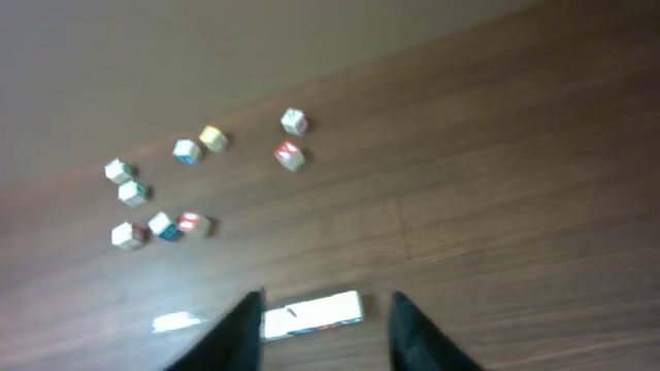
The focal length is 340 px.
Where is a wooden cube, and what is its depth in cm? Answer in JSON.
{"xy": [129, 235], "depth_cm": 53.8}
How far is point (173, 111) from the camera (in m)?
0.646
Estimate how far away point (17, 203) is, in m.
0.711
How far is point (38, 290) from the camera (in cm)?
57.0
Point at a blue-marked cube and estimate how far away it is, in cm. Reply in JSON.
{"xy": [187, 153], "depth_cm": 60.0}
